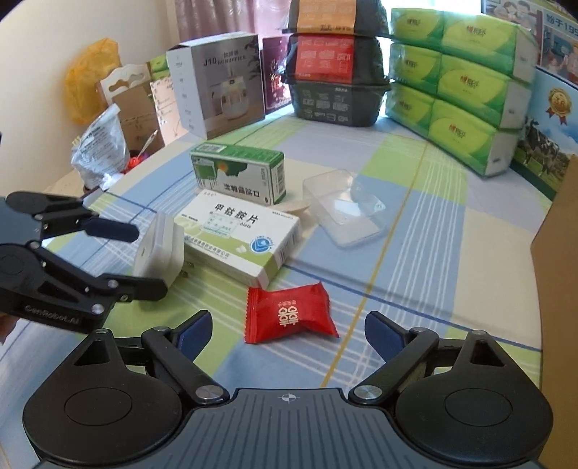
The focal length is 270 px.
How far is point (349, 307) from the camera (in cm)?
20.5
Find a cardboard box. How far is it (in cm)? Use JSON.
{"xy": [215, 72], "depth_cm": 37.2}
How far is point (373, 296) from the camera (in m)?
0.210
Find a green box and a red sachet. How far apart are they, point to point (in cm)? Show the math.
Green box: pixel (247, 173), depth ~ 27.6 cm
Red sachet: pixel (281, 313), depth ~ 18.6 cm
Offset across the image ~ 13.0 cm
Depth offset = 27.6 - 18.6 = 9.0 cm
Total distance = sqrt(offset across the image**2 + depth offset**2) = sqrt(13.0**2 + 9.0**2) = 15.8 cm
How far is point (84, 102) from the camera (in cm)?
94.7
